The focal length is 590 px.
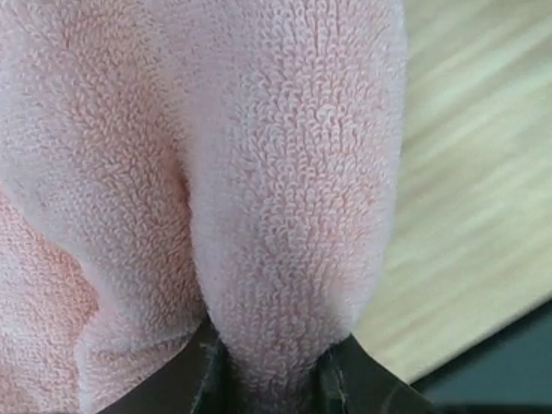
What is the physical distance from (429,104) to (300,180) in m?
0.069

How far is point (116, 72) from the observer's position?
0.420ft

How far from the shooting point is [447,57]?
15.6cm

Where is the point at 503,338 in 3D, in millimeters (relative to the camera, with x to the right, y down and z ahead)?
(70, 41, 178)

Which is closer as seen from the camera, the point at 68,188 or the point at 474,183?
the point at 68,188

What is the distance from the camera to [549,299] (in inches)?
6.88

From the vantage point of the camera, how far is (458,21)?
154 mm

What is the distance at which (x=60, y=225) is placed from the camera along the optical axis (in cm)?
13.4

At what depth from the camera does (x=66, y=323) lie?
0.152 m

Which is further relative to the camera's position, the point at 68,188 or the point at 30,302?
the point at 30,302

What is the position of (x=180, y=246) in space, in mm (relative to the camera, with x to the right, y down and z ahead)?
(-21, 9, 132)

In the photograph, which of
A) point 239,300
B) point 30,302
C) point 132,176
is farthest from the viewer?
point 30,302

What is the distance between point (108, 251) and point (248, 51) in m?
0.055

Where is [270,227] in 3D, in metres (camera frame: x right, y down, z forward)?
(-0.001, 0.004, 0.106)

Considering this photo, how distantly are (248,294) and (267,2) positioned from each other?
54 millimetres

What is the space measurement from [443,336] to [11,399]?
12.7 centimetres

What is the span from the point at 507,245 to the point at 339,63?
0.296 ft

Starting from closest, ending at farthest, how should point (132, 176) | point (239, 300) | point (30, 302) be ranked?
point (239, 300), point (132, 176), point (30, 302)

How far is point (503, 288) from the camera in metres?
0.174

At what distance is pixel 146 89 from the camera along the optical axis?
5.04 inches

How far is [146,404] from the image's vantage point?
0.082 meters

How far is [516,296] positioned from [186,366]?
0.381 ft

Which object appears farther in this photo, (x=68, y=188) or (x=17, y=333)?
(x=17, y=333)
